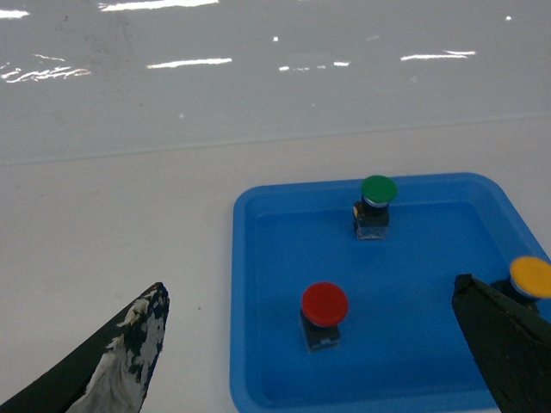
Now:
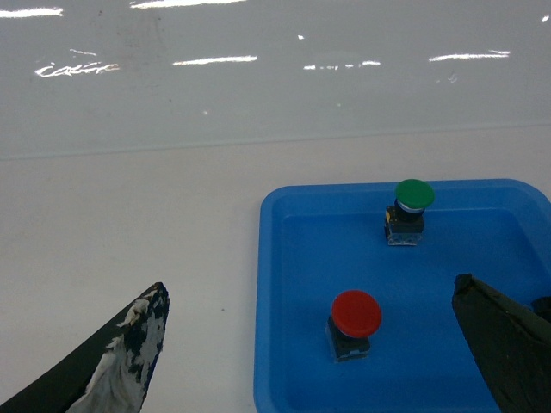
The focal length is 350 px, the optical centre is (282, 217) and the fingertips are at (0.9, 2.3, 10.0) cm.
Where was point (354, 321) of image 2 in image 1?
[323, 311]
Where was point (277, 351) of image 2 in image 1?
[252, 345]
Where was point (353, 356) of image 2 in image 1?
[325, 345]
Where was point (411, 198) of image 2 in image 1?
[376, 193]
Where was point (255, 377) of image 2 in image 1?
[231, 371]
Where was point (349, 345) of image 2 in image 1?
[319, 335]
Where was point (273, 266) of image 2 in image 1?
[246, 263]
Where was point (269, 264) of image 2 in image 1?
[242, 262]
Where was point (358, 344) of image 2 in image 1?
[328, 333]
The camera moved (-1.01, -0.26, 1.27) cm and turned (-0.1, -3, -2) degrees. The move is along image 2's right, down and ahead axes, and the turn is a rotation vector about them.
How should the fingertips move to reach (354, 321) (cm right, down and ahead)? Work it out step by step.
Match in image 1: (323, 311)
Lens distortion: small
Corrected for the turn = (323, 311) rotated by (0.1, 3, 2) degrees = (338, 313)
Disparity in x = 338 - 354 = -16 px
Pixels from centre = 338 - 282 = 56 px
Depth = (focal length × move right - pixels from centre × move ahead) / disparity = (350 × (-1.01) - 56 × 1.27) / (-16) = (-353.5 - 71.12) / (-16) = -424.62 / (-16) = 26.5 cm
Right of the camera = (x - centre x) × depth / focal length = (354 - 282) × 26.5 / 350 = 5.5 cm
Down from the camera = (y - centre y) × depth / focal length = (321 - 217) × 26.5 / 350 = 7.9 cm
From the fingertips = (right, down, depth) - fingertips = (5.5, 7.9, 26.5) - (0.9, 2.3, 10.0) = (4.6, 5.6, 16.5) cm
Between the fingers? no
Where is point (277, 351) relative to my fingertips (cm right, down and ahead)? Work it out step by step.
Match in image 1: (252, 345)
Lens distortion: small
Corrected for the turn = (252, 345) rotated by (0.1, 3, 2) degrees = (266, 343)
Disparity in x = 266 - 277 = -11 px
Pixels from centre = 266 - 282 = -16 px
Depth = (focal length × move right - pixels from centre × move ahead) / disparity = (350 × (-1.01) - (-16) × 1.27) / (-11) = (-353.5 - (-20.32)) / (-11) = -333.18 / (-11) = 30.3 cm
Right of the camera ≈ -0.4 cm
Down from the camera ≈ 11.8 cm
From the fingertips = (right, down, depth) - fingertips = (-0.4, 11.8, 30.3) - (0.9, 2.3, 10.0) = (-1.3, 9.5, 20.3) cm
Between the fingers? no
